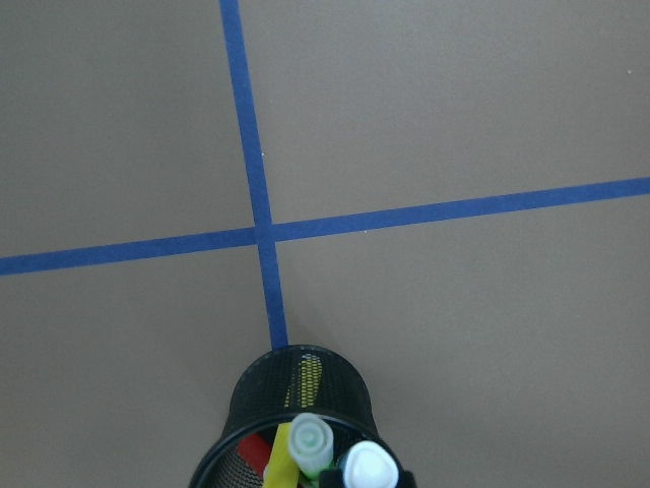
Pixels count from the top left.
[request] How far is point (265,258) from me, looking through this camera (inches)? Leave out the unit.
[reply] 10.5
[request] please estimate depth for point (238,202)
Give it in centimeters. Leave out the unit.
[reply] 26.3
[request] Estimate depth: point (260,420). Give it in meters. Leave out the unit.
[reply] 0.197
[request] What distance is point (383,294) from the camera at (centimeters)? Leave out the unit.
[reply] 27.1
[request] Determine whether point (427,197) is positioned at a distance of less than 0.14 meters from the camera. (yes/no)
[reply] No
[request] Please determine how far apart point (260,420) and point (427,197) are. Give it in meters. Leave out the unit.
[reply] 0.149
